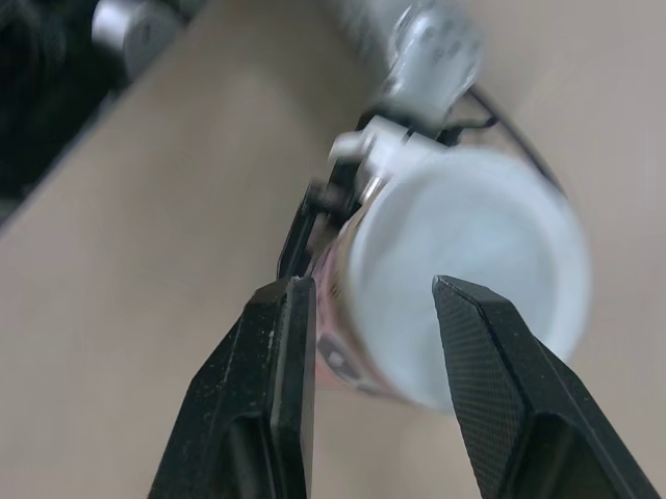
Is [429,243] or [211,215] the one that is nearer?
[429,243]

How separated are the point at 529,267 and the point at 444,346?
35mm

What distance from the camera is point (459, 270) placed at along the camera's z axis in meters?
0.104

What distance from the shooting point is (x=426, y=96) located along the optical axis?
21.9 cm

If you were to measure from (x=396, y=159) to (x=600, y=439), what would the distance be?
0.146 metres

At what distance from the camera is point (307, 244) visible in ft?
0.692

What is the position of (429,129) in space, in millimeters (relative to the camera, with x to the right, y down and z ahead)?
(52, -65, 220)

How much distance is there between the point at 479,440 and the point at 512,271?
5.0 cm

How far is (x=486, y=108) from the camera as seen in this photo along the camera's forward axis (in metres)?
0.290

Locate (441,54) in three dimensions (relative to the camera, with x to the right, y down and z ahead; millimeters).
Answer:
(58, -105, 218)

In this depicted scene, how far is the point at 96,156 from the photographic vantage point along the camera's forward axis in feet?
0.758

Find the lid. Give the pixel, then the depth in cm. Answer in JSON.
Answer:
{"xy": [468, 270], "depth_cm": 10.5}

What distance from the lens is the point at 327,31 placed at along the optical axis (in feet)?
0.904

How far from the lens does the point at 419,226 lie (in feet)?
0.339

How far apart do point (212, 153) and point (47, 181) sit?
9.0 cm

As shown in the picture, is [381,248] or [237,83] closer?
[381,248]

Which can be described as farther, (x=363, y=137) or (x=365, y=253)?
(x=363, y=137)

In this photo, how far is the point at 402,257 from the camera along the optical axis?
0.102 m
